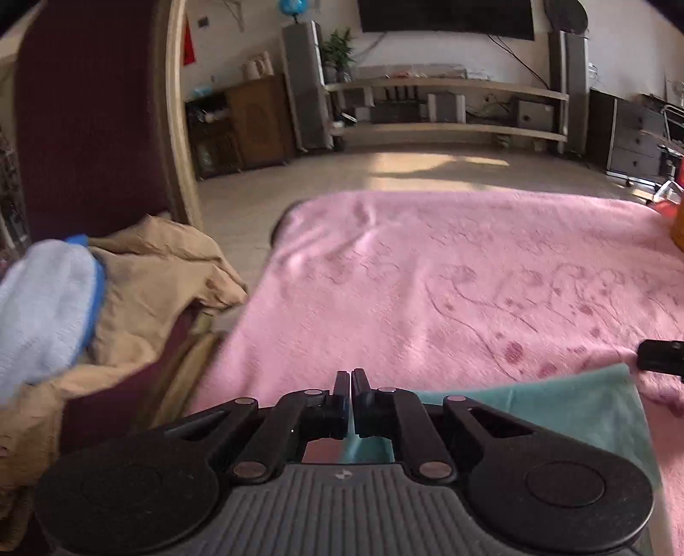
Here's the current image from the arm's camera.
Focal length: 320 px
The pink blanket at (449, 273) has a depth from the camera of 277 mm.
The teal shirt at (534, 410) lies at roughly 156 mm from the camera.
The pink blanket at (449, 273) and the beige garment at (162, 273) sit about 235 mm from each other.
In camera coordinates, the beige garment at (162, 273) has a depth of 194 mm.
